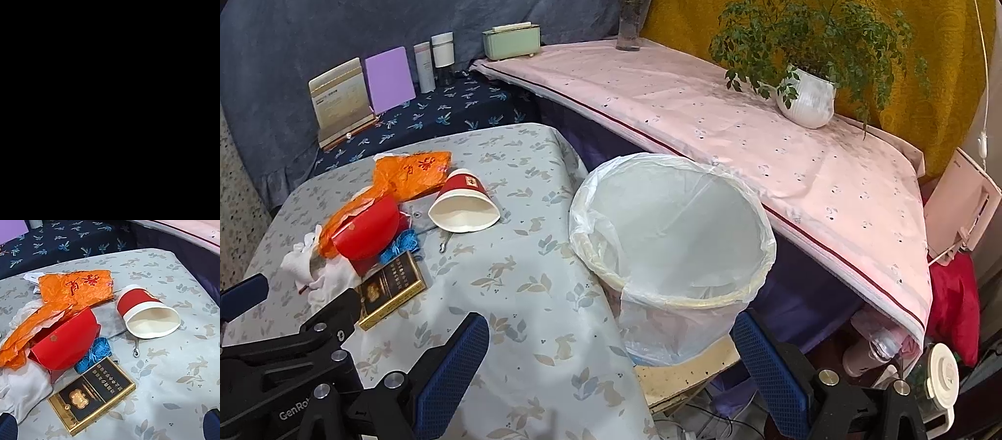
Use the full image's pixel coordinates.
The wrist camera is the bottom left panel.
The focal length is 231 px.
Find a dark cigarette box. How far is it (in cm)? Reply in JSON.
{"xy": [92, 399], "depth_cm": 25.5}
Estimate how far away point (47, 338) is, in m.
0.245
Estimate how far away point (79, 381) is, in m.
0.273
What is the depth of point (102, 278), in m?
0.386
